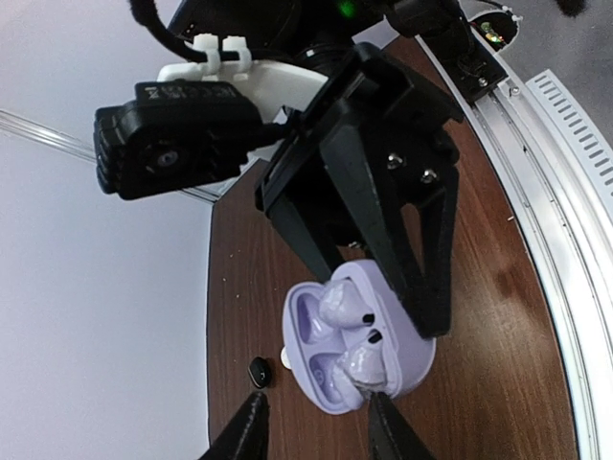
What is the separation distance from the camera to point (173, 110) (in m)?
0.081

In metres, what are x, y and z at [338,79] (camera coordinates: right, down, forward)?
(0.009, -0.063, 0.115)

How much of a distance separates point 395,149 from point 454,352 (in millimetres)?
271

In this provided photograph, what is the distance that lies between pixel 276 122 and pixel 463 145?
1.010ft

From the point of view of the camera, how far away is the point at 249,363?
22.56 inches

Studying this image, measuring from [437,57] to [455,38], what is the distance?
51 mm

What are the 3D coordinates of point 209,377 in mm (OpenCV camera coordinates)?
(-246, 319, 680)

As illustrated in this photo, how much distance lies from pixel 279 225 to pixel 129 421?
27.03 inches

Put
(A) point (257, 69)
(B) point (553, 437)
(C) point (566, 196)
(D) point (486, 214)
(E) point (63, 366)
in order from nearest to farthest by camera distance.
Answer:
(A) point (257, 69)
(B) point (553, 437)
(C) point (566, 196)
(D) point (486, 214)
(E) point (63, 366)

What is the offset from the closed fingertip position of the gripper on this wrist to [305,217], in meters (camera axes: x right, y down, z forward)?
(-0.005, -0.063, 0.041)

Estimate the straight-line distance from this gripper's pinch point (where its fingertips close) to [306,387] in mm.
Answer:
9

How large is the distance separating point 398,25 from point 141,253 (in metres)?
0.747

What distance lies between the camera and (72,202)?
0.654 m

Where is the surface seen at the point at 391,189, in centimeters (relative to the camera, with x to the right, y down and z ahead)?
(2.6, -1.7, 10.7)

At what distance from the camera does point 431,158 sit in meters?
0.127

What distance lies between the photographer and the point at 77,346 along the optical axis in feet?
1.778

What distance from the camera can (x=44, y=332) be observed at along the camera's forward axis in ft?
1.646

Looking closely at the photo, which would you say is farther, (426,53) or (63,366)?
(63,366)

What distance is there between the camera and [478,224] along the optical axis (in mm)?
323

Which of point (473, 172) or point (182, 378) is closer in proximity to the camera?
point (473, 172)

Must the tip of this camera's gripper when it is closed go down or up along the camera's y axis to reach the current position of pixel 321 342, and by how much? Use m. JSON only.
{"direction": "up", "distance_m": 0.018}

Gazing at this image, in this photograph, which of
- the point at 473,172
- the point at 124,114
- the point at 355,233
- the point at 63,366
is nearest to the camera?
the point at 124,114

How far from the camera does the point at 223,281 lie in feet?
2.420

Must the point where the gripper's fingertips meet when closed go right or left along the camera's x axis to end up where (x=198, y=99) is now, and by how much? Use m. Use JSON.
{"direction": "left", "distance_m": 0.036}

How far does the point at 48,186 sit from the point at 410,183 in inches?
34.41

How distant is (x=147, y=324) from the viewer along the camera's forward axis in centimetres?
67.7

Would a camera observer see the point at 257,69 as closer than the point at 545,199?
Yes
